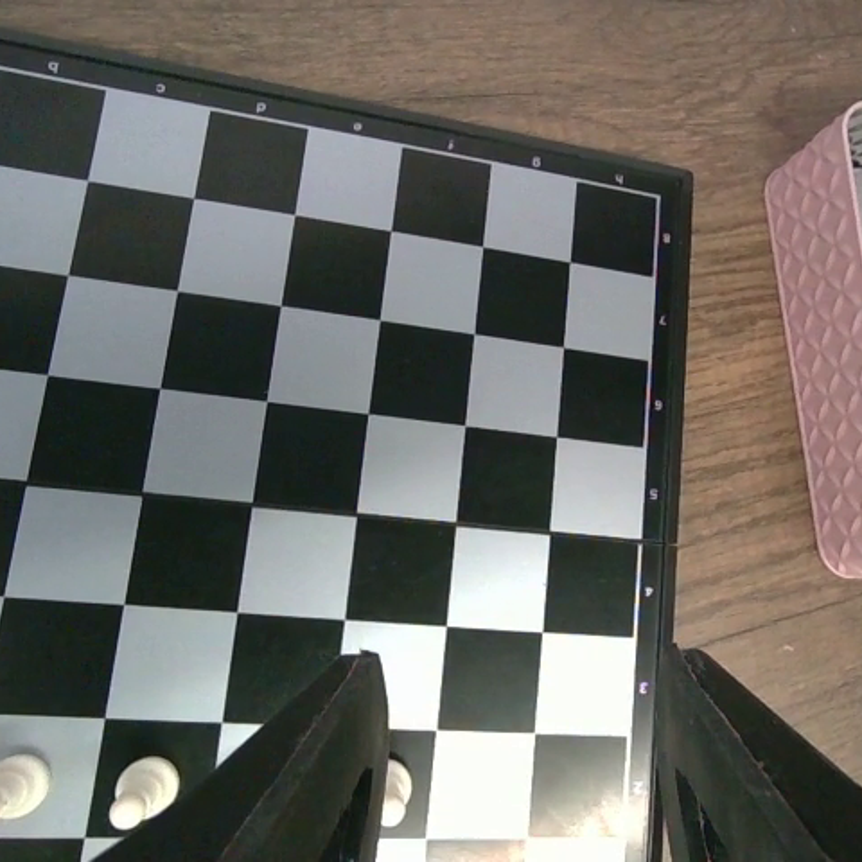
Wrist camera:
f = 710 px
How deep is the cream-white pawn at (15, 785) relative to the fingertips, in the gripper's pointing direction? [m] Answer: About 0.056 m
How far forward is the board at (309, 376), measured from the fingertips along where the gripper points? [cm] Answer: About 14.0 cm
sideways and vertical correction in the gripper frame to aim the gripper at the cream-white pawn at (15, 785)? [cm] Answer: Left by 13.3 cm / down by 8.9 cm
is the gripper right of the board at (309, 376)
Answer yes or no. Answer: Yes
